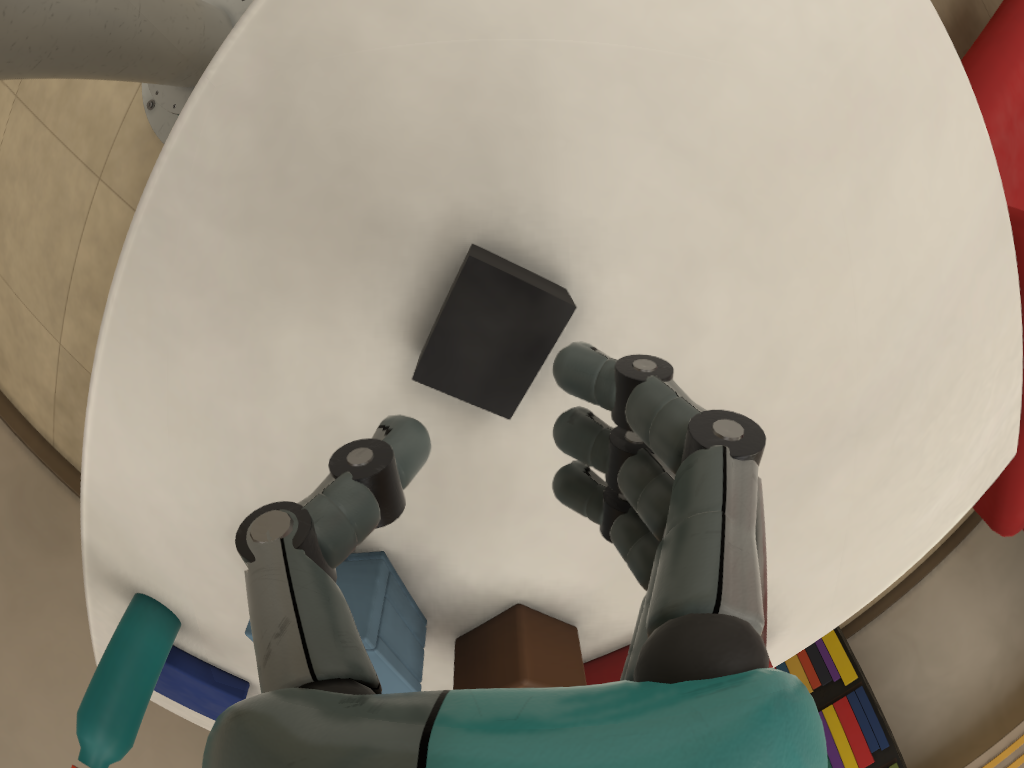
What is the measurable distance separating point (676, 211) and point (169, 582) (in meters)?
0.43

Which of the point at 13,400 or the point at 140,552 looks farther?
the point at 13,400

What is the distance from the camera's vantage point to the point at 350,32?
0.11 meters

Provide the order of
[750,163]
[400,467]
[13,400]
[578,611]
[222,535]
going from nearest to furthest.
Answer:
[400,467] → [750,163] → [222,535] → [578,611] → [13,400]

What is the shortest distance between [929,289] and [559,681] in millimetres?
321

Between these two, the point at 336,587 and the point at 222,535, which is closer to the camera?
the point at 336,587

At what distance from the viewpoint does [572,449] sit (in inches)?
4.45

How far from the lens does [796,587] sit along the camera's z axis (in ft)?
0.95

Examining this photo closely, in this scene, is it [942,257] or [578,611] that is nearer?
[942,257]

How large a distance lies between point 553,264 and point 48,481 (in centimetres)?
204.4

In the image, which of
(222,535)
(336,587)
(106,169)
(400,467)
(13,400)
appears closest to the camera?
(336,587)

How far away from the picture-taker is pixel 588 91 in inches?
5.11

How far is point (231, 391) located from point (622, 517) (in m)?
0.18

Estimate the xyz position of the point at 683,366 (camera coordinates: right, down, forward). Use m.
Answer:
(0.076, -0.008, 0.184)

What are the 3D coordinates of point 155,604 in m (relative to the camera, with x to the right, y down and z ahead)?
(-0.325, 0.201, 0.272)

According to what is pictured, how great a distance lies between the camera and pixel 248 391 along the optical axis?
0.18 metres

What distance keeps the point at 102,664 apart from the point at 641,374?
455mm

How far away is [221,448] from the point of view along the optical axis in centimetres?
19.5

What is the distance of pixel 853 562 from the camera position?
286 mm

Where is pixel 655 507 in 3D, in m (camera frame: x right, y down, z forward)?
(0.030, 0.026, 0.087)

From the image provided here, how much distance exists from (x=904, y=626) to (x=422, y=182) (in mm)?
3324

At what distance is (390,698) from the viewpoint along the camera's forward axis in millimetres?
35

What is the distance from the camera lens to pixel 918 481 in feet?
0.80
